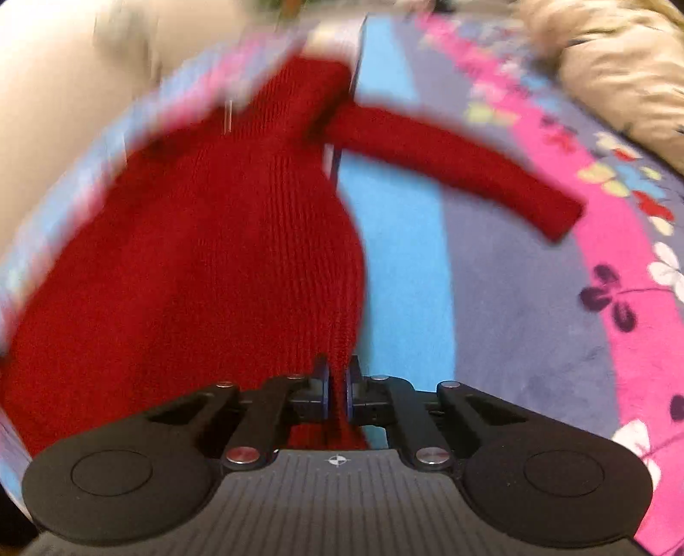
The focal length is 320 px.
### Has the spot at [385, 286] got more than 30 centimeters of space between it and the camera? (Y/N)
N

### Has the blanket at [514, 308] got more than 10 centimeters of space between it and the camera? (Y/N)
Y

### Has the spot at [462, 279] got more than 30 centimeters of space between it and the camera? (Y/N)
N

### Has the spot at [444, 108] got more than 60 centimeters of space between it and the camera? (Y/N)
N

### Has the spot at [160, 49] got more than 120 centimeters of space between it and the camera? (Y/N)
Y

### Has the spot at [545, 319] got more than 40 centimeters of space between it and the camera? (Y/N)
N

